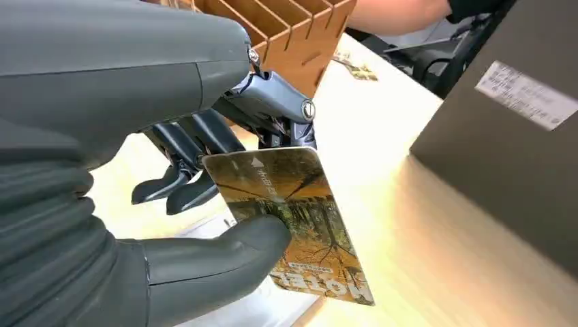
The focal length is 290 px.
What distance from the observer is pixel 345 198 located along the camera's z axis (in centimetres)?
25.9
